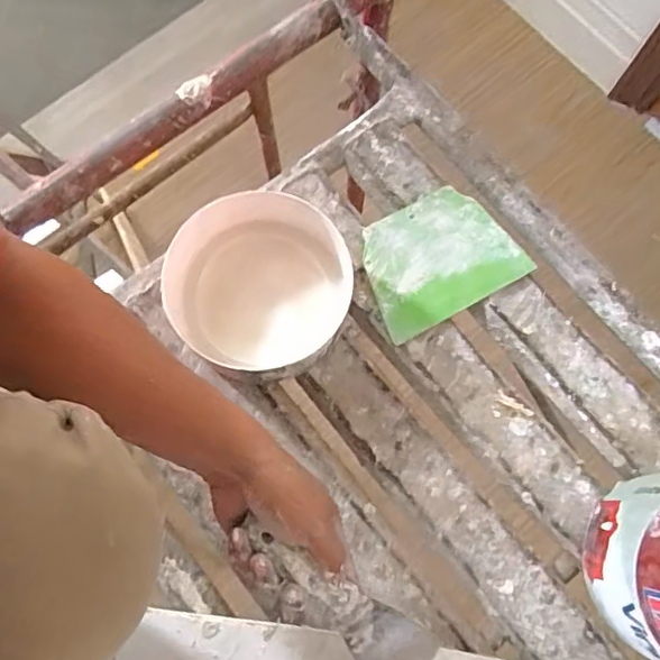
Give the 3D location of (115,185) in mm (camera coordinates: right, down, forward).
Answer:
(-253, -170, 743)

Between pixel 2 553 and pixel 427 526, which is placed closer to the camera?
pixel 2 553

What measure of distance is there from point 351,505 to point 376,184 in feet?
1.10

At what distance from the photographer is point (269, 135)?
0.88m

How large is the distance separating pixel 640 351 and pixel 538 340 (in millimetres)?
108

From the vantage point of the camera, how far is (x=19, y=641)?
8.98 inches

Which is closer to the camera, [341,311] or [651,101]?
[341,311]

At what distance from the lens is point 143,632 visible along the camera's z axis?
558 millimetres

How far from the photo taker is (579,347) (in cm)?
64.7

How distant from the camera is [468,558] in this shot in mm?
599

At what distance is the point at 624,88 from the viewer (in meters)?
2.34

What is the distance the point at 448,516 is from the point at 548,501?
9.8cm

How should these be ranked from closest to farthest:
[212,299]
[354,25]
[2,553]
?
[2,553] → [212,299] → [354,25]

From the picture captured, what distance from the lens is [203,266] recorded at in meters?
0.64

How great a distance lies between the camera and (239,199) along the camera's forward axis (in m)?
0.60

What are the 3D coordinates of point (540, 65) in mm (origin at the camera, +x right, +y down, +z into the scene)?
(850, -1068, 2548)

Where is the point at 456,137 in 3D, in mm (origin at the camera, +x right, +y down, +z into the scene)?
(140, -214, 702)

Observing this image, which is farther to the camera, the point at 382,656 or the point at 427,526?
the point at 427,526

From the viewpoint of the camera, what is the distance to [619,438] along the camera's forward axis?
62.2 cm

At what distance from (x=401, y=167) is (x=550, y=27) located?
7.007ft

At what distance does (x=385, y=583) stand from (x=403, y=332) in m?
0.24

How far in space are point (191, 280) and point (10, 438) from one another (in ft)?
1.24

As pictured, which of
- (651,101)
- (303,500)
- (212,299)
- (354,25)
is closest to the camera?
(303,500)
